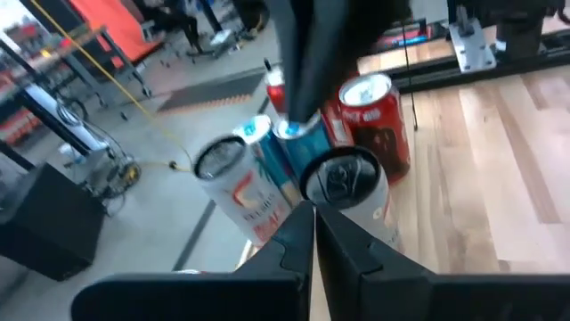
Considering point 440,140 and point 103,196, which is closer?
point 440,140

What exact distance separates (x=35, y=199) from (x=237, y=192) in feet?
7.150

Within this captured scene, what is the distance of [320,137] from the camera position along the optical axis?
0.282 metres

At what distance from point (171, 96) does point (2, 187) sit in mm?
1981

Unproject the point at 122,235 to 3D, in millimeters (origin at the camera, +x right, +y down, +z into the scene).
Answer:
(-1173, 515, 2035)

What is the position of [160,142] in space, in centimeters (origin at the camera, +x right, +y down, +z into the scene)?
(-126.0, -20.9, 286.0)

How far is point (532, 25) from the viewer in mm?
422

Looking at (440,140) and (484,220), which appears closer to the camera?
(484,220)

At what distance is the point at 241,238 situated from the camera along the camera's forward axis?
1587 millimetres

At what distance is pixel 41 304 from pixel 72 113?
1775 mm

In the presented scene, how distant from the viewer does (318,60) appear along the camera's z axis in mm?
140

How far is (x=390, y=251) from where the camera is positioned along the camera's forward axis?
6.7 cm

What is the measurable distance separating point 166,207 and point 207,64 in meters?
2.545

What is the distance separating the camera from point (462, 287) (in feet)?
0.112

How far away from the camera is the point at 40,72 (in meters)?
2.540

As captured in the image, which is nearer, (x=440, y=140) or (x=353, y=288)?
(x=353, y=288)

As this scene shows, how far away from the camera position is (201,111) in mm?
2962
